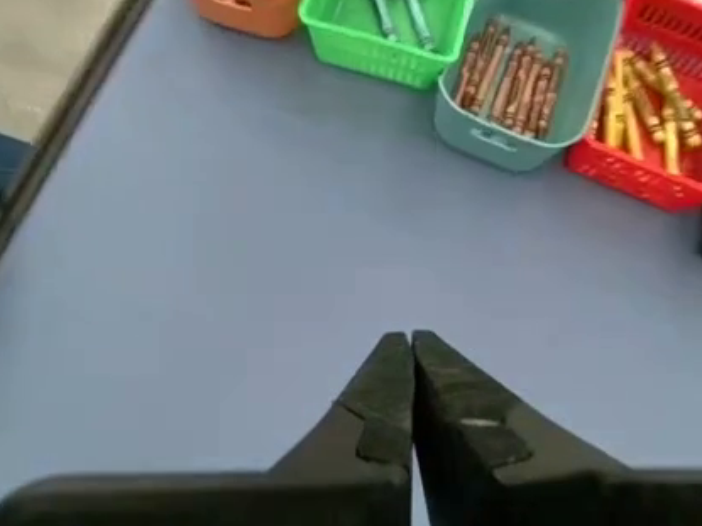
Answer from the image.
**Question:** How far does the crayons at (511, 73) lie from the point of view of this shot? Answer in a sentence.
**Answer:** Along the camera's viewing axis, the crayons at (511, 73) are 43.3 centimeters out.

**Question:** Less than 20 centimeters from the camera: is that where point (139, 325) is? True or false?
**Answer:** False

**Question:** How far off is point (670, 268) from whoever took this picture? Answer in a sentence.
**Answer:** By my estimate, point (670, 268) is 40.3 centimeters from the camera.

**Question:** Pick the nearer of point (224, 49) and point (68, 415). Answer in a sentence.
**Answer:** In this photo, of point (224, 49) and point (68, 415), the one closer to the camera is point (68, 415).

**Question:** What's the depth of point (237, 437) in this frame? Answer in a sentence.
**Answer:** From where the picture was taken, point (237, 437) is about 34.4 centimeters away.

